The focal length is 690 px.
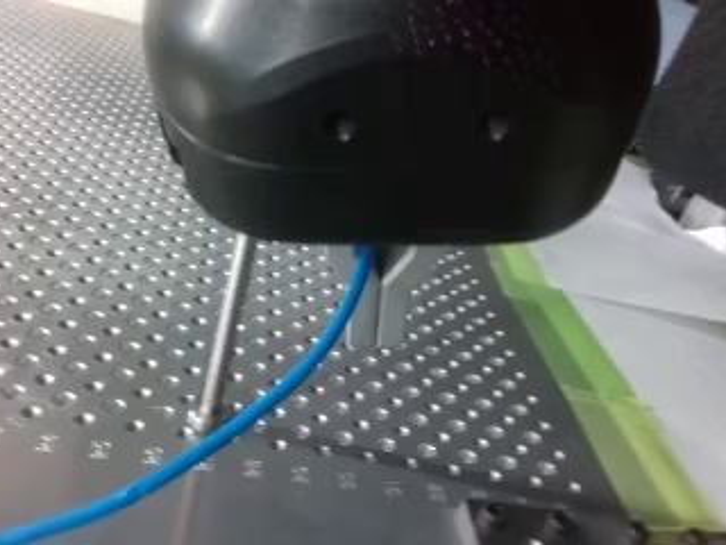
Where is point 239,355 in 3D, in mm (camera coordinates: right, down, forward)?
(-61, 41, 336)

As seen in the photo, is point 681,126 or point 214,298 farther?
point 681,126

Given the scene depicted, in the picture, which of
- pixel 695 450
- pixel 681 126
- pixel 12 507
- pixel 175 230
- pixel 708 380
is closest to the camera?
pixel 12 507

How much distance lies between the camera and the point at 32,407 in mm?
271

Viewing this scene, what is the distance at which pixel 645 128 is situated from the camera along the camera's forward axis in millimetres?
881

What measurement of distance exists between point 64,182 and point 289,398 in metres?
0.225

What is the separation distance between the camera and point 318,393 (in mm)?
332

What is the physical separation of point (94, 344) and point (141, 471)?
79mm

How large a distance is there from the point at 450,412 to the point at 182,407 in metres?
0.133

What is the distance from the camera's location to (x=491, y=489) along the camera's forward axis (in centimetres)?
30.7

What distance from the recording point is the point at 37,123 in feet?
1.636

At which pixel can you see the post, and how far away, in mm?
[223,330], 267 mm

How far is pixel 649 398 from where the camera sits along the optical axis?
0.415 meters

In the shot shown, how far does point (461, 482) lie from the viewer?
30.5cm

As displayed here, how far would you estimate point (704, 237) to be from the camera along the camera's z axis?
2.635ft

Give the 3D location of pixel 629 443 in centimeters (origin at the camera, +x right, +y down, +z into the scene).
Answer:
(13.9, 9.0, 36.8)

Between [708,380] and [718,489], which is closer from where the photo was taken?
[718,489]

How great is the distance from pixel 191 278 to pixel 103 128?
8.25 inches
